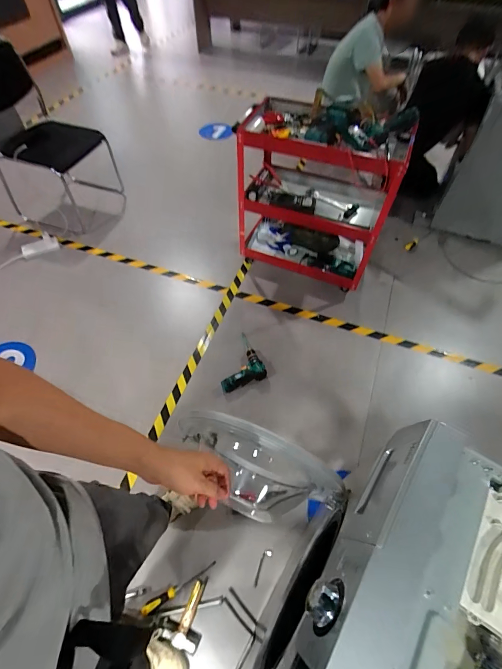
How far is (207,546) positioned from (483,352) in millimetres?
1398

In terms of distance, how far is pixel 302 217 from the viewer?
4.817 ft

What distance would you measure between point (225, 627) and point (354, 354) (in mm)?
1096

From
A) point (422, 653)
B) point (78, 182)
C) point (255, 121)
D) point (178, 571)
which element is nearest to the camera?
point (422, 653)

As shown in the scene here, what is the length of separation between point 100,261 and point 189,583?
162.5 centimetres

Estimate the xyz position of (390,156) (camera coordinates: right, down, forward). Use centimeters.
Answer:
(55.1, -70.6, 130.2)

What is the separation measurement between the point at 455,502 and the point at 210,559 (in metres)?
0.909

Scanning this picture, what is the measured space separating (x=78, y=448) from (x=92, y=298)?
180.5 centimetres

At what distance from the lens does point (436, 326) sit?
154.4 centimetres

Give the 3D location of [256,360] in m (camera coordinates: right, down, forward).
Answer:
(0.024, 0.115, 1.458)

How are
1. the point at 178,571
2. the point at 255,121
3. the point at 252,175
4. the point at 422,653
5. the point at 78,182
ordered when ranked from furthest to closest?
the point at 78,182 → the point at 252,175 → the point at 255,121 → the point at 178,571 → the point at 422,653

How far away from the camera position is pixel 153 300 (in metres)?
1.930

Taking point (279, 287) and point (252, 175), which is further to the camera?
point (279, 287)

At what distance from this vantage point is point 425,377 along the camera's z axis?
4.744 ft

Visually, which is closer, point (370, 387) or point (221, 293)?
point (370, 387)

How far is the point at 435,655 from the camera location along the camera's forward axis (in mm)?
379

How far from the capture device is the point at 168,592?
1023mm

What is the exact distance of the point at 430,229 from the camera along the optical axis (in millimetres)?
1905

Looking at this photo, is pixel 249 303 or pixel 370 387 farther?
pixel 249 303

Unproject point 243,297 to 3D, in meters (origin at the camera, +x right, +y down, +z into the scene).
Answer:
(-0.041, -0.191, 1.685)

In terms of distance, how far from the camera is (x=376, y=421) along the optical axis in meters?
1.337

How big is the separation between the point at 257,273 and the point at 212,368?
2.016 feet

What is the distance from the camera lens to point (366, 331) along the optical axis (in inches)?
61.72
